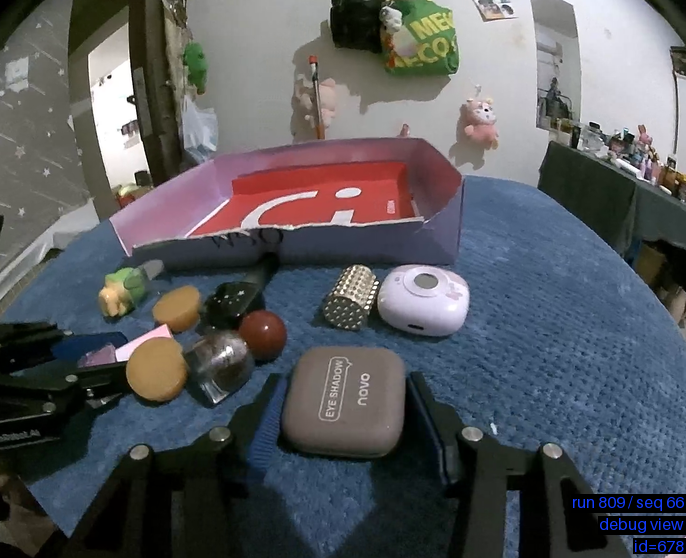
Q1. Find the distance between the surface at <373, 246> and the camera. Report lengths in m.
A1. 0.199 m

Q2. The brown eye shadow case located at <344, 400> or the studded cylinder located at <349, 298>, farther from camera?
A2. the studded cylinder

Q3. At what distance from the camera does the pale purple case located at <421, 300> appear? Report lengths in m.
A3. 0.143 m

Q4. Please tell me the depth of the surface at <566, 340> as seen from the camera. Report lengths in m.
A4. 0.131 m

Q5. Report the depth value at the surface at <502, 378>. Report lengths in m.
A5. 0.120 m

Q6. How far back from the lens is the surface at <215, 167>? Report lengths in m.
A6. 0.393 m

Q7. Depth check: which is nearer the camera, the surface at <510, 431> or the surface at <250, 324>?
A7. the surface at <510, 431>

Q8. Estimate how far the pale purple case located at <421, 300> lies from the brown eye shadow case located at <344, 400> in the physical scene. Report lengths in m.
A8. 0.068 m

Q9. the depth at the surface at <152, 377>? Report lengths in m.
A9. 0.120 m

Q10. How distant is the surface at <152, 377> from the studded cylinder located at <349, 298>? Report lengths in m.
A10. 0.115 m

